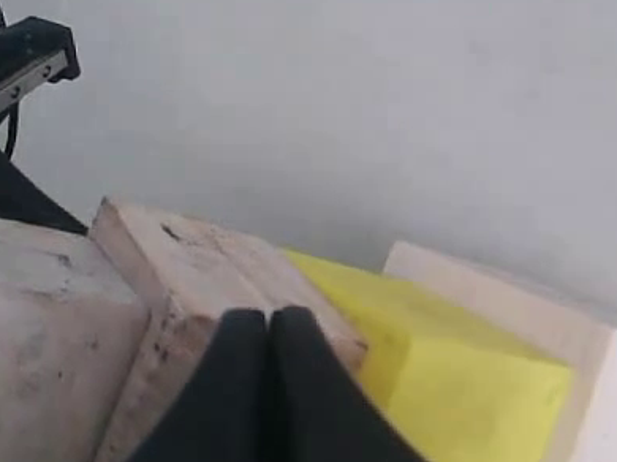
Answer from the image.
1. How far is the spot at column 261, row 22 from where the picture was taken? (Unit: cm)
roughly 47.9 centimetres
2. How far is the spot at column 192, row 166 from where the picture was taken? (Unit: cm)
roughly 50.6 centimetres
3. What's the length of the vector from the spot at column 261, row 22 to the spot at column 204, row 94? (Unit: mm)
roughly 66 millimetres
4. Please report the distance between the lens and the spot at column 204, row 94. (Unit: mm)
roughly 513 millimetres
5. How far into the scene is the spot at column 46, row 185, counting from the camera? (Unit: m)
roughly 0.687 metres
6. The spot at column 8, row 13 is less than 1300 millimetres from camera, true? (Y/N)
Y
